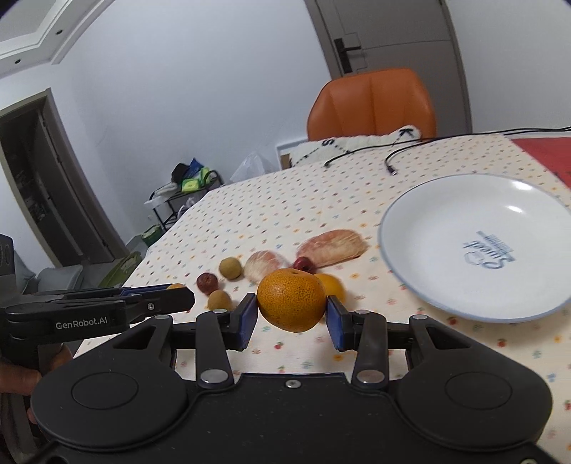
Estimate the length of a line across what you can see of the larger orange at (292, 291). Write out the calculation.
Physical size ≈ 3.2 cm
Edges: (283, 329), (298, 270)
Size in pixels = √((298 − 283)² + (329 − 270)²) = 61 px
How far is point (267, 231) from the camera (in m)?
0.383
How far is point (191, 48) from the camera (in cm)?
144.1
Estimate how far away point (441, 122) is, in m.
1.466
